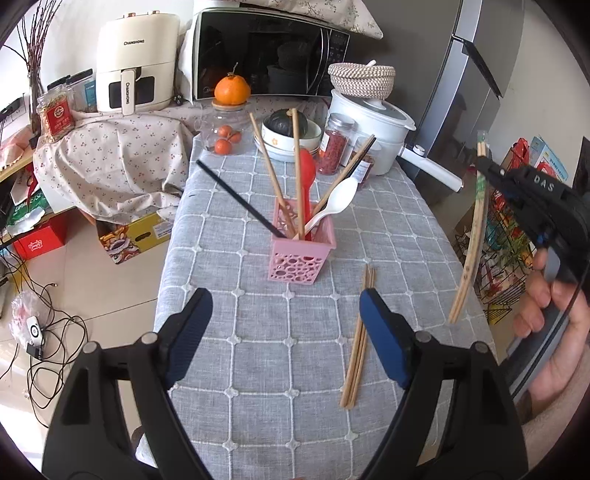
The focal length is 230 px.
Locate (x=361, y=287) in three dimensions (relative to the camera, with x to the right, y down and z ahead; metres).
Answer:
(0.122, 0.088, 0.344)

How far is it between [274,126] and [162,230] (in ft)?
1.524

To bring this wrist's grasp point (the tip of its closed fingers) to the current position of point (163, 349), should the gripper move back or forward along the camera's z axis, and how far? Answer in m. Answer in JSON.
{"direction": "back", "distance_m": 0.067}

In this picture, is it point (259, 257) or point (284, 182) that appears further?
point (284, 182)

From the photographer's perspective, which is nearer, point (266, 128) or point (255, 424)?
point (255, 424)

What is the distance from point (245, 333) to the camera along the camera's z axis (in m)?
0.268

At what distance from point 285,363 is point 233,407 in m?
0.086

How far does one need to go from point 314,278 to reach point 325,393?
6.39 inches

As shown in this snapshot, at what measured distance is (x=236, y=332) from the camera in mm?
266

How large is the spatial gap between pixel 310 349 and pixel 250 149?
18.74 inches

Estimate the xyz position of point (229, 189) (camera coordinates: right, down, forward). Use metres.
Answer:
(-0.109, -0.084, 0.434)

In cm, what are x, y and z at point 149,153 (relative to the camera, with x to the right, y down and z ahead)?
(-35.5, -20.8, 49.2)

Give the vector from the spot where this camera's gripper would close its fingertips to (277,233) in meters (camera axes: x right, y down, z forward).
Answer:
(-0.009, -0.033, 0.122)

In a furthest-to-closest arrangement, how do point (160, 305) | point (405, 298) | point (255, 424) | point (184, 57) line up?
1. point (184, 57)
2. point (405, 298)
3. point (160, 305)
4. point (255, 424)

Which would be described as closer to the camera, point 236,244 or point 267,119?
point 236,244

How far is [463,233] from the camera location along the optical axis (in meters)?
0.618

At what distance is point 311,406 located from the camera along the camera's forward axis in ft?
0.698

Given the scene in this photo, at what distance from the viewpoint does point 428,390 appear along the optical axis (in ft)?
0.150

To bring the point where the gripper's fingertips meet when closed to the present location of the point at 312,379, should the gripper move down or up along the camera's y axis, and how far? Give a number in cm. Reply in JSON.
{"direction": "down", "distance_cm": 14.8}

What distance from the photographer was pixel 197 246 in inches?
13.46

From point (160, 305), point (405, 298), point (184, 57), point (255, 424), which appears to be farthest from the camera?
point (184, 57)

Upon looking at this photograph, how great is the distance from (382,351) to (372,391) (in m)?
0.231

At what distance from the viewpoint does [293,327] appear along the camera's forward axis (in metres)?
0.284

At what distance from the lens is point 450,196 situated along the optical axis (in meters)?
1.263

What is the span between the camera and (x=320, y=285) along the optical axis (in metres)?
0.336

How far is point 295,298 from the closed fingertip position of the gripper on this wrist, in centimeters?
19.3

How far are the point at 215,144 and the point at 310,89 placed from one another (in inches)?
13.65
